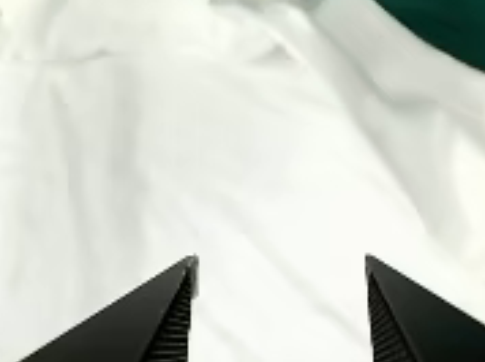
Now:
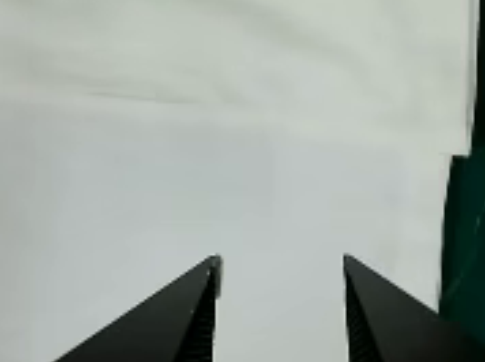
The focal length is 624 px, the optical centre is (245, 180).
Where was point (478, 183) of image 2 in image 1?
out of view
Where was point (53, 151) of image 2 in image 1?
hidden
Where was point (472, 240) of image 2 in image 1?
out of view
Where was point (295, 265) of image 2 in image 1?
out of view
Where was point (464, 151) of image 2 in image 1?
out of view
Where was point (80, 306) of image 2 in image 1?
out of view
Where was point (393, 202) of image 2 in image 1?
out of view
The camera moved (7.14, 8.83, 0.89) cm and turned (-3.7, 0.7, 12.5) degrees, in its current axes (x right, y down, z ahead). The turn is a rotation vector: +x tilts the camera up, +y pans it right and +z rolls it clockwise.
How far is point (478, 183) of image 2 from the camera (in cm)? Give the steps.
In image 1: out of view, so can't triangulate
Estimated depth ≈ 29.7 cm
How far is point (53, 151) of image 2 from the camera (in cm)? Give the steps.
In image 1: hidden, so can't triangulate
Estimated depth ≈ 37.6 cm
